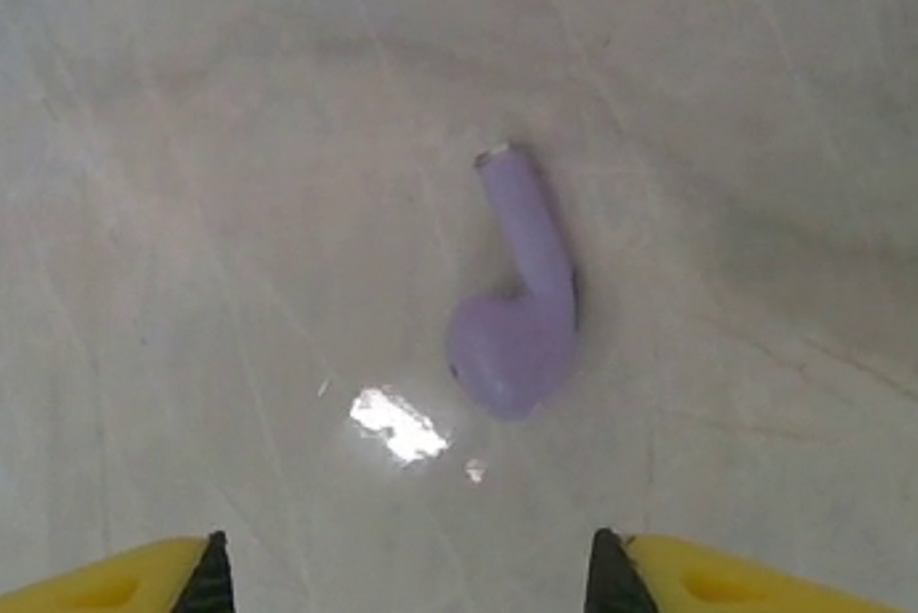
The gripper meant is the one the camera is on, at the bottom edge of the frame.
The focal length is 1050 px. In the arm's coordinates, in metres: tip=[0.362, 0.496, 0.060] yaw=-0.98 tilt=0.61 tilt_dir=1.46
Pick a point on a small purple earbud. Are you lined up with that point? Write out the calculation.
Small purple earbud: at (513, 340)
Spot straight below the gripper: (570, 447)
Gap right in the picture ~ -0.007 m
Gap up in the picture ~ 0.013 m
Picture right, in the arm's axes = (cos(yaw), sin(yaw)) = (cos(-0.98), sin(-0.98)) = (0.557, -0.830)
Picture up, in the arm's axes = (-sin(yaw), cos(yaw)) = (0.830, 0.557)
Move = gap right * picture right + gap up * picture up = -0.007 * (0.557, -0.830) + 0.013 * (0.830, 0.557) = (0.007, 0.013) m
New position = tip + move = (0.362, 0.496) + (0.007, 0.013) = (0.369, 0.509) m
Length of the move = sqrt(0.007**2 + 0.013**2) = 0.015 m
Lined up (within 0.02 m)? 0.015 < 0.02, so yes
